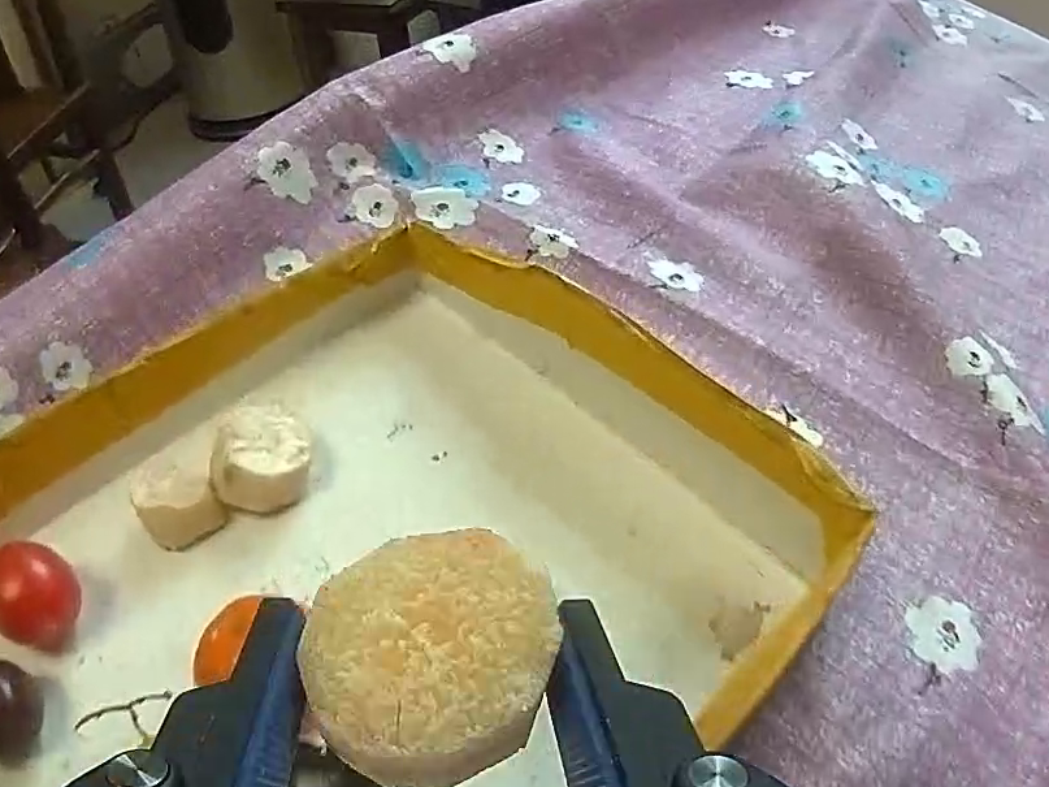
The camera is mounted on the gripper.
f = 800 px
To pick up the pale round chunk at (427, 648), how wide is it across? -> The pale round chunk at (427, 648): about 3.6 cm.
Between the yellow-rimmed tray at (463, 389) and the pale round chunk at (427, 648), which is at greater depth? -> Probably the yellow-rimmed tray.
